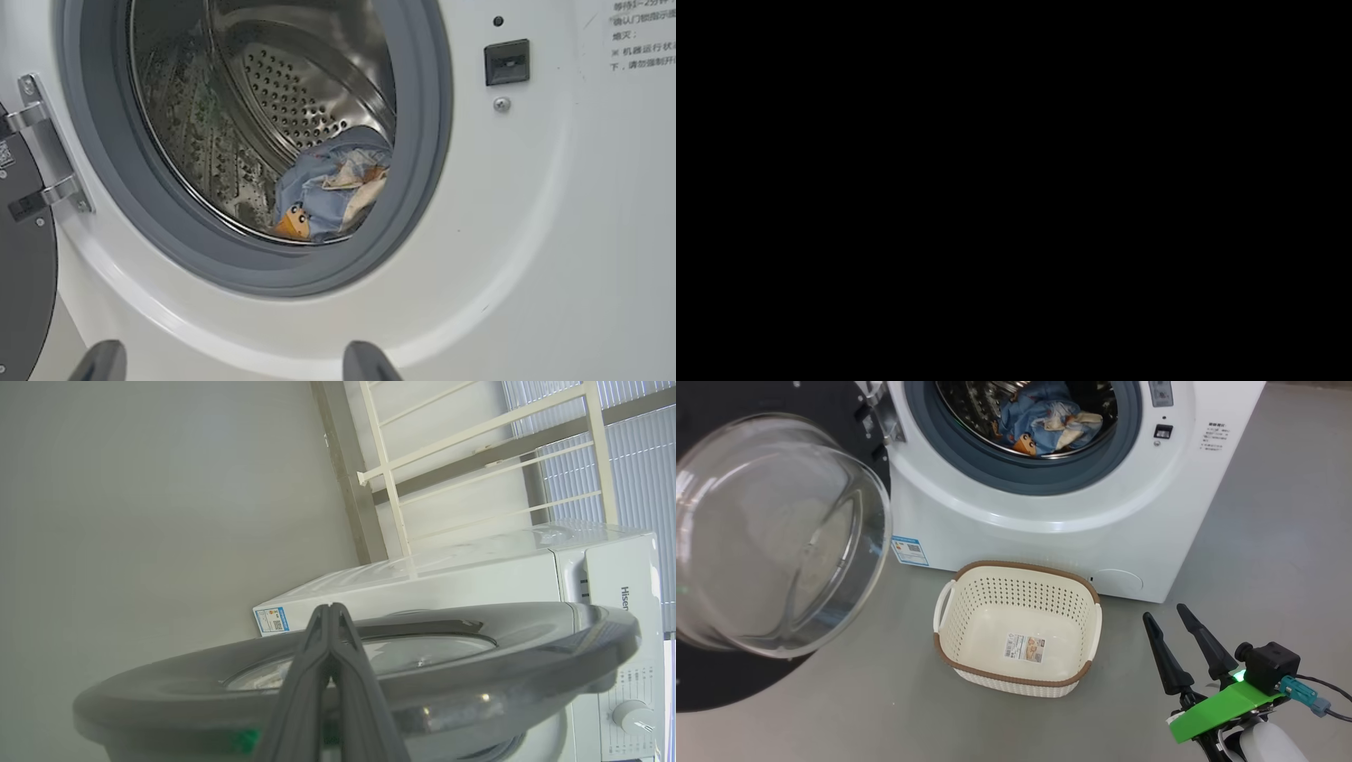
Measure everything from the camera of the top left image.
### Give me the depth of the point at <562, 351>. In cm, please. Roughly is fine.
about 36 centimetres

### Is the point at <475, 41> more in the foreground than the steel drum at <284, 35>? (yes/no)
yes

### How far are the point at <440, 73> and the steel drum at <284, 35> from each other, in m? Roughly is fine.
about 0.39 metres

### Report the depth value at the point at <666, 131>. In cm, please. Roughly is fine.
about 29 centimetres

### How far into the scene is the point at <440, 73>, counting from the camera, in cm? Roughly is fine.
about 34 centimetres

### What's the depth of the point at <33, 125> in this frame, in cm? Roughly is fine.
about 46 centimetres

